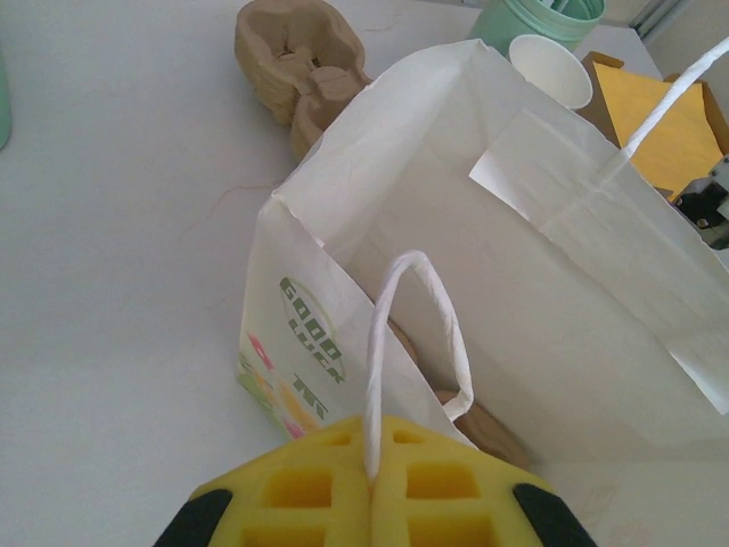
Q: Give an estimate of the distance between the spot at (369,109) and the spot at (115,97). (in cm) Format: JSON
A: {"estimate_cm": 36.4}
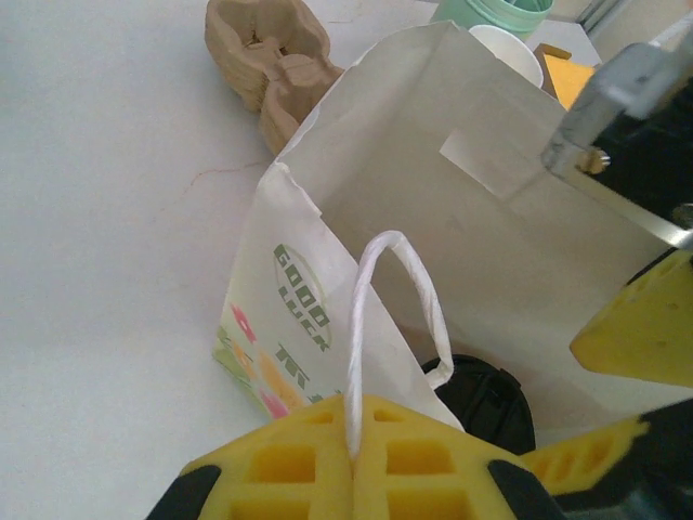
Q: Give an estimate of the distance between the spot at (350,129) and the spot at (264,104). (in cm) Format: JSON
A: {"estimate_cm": 22.8}
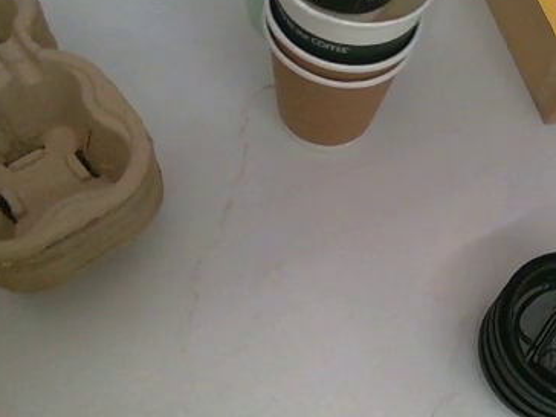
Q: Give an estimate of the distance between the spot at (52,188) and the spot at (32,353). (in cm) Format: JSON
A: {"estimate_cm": 9.2}
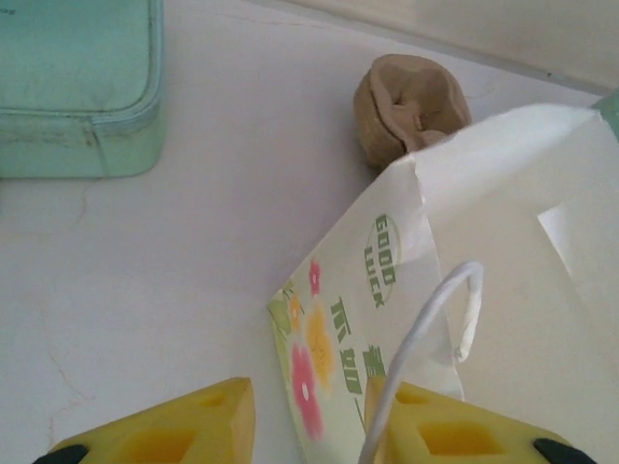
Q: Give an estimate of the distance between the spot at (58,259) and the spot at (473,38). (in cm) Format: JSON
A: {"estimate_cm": 60.2}
